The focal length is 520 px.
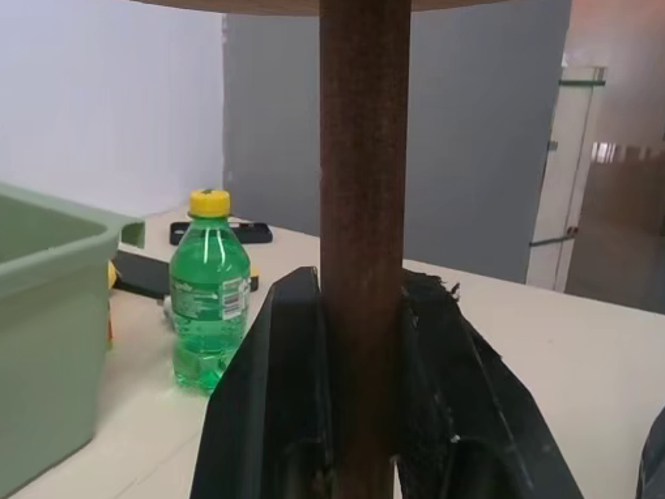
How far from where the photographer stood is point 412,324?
2.99 inches

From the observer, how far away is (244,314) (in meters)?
0.386

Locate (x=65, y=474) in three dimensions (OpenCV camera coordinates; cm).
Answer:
(-16.4, 13.9, 30.9)

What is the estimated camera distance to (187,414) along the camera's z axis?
37.2 cm

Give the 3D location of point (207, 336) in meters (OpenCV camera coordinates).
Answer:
(-0.092, 0.064, 0.374)

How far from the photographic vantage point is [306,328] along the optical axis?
73 millimetres

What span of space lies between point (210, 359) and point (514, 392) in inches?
13.51

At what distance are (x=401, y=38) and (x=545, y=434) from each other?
2.21 inches

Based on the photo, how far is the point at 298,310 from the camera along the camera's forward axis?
0.252 ft

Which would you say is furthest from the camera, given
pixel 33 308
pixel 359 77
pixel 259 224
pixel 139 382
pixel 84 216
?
pixel 259 224

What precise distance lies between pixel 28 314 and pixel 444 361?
0.255 m

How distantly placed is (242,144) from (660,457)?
0.811m

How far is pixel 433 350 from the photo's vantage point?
2.77 inches

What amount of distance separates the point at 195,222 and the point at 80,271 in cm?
10.1

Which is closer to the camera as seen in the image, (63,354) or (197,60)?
(63,354)

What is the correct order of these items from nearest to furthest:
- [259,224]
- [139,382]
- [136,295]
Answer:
[139,382] < [136,295] < [259,224]

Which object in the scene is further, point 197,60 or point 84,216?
point 197,60

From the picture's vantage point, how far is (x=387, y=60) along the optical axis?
0.073 metres

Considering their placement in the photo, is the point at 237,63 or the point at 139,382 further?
the point at 237,63

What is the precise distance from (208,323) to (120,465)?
0.107 m

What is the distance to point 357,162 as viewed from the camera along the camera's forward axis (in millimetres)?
74

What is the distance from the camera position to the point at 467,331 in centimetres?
7.5

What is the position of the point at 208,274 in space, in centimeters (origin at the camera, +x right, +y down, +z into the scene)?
(-8.7, 1.8, 35.9)
